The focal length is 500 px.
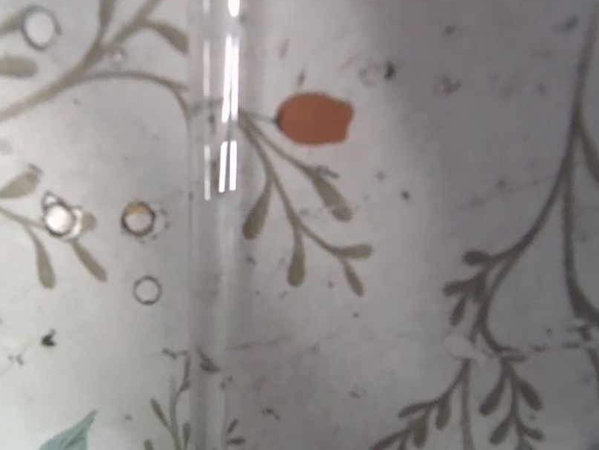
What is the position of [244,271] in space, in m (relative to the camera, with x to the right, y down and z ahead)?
(-0.010, 0.007, 0.082)

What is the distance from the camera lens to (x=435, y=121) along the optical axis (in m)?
0.079

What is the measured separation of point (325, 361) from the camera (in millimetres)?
90

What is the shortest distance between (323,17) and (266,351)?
0.051m

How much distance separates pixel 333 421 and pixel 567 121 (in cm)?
6.0

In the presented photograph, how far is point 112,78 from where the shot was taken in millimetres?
69

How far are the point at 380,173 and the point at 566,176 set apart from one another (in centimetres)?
2.9

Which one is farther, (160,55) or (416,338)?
(416,338)

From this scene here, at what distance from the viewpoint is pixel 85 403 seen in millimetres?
85

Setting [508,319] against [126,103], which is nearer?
[126,103]

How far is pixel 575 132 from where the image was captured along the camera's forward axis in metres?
0.084

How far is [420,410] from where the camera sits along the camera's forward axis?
0.319 ft

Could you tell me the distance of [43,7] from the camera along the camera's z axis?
0.210 feet

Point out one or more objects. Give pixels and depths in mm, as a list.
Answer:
- thin stick (215, 198): 77 mm

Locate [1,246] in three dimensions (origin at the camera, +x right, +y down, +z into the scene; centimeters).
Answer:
(-4.8, 0.3, 7.3)

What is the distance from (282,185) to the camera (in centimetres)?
7.8

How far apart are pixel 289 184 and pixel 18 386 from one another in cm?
6.0
